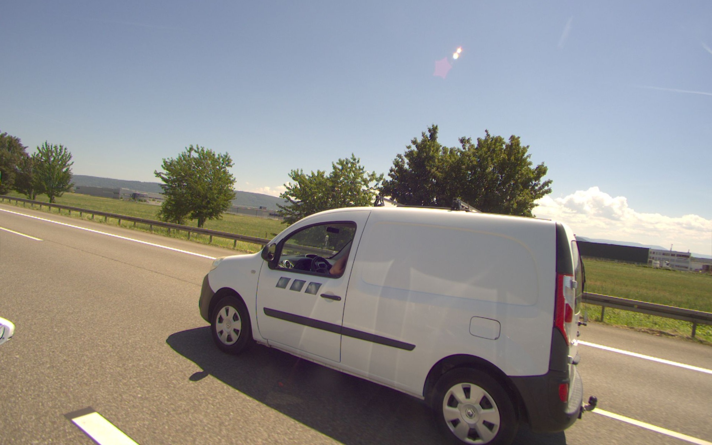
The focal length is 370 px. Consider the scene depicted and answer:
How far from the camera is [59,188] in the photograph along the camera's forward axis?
45.7 meters

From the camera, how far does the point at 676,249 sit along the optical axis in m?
2.31

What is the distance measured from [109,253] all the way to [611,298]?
12.8 metres

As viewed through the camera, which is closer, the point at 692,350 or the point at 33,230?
the point at 692,350

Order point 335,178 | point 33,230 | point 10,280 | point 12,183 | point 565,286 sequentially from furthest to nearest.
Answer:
point 12,183
point 335,178
point 33,230
point 10,280
point 565,286

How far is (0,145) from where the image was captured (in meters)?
53.9

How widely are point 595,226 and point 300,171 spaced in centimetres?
2087

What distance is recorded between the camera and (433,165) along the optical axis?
19.0 meters

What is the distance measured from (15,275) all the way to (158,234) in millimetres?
15771

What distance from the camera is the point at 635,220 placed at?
2.37m

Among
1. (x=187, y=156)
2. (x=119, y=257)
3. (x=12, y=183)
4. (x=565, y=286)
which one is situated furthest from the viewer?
(x=12, y=183)

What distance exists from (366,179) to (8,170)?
62.2 m

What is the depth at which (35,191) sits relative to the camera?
45.0m

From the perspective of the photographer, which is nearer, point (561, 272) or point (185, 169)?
point (561, 272)

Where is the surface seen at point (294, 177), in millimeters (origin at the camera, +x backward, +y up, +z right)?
(-22612, 3259, -3898)

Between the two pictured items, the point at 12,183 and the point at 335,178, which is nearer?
the point at 335,178

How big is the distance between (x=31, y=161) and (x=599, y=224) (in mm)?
66633

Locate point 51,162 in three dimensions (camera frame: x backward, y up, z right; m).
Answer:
(-45.73, 8.43, -38.29)

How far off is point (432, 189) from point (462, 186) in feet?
5.95

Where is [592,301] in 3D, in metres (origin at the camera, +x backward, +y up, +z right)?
(-2.44, -0.44, 1.57)

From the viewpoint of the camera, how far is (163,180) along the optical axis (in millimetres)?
28567

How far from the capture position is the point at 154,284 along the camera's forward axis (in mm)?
7366

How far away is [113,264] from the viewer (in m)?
9.27
